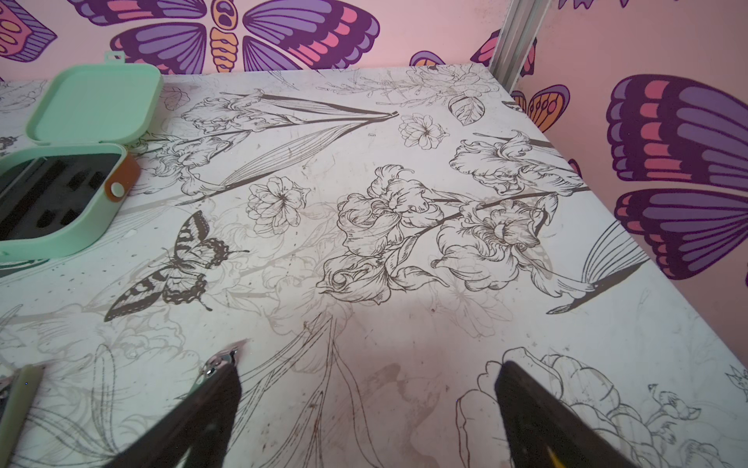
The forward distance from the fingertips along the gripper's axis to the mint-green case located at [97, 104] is two hundred twenty-six millimetres.
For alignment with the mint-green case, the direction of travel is left.
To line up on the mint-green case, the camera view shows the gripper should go up.
